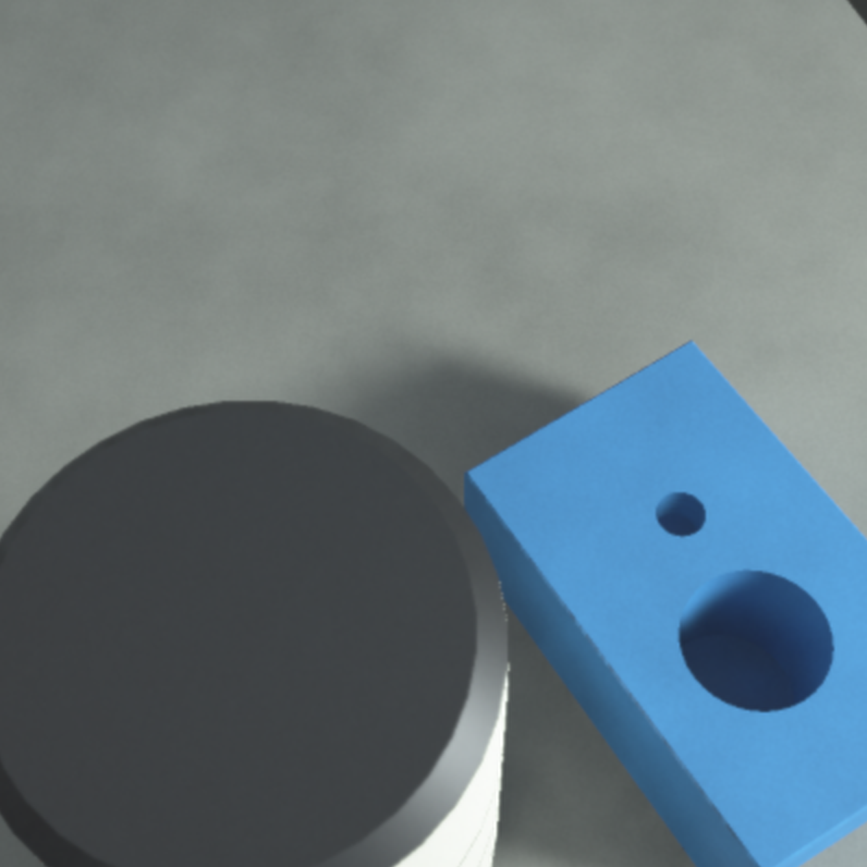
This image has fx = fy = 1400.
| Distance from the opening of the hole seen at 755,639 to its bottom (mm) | 34 |
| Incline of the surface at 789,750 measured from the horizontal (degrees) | 0 |
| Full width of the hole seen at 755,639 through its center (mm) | 27 |
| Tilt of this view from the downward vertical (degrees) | 28 |
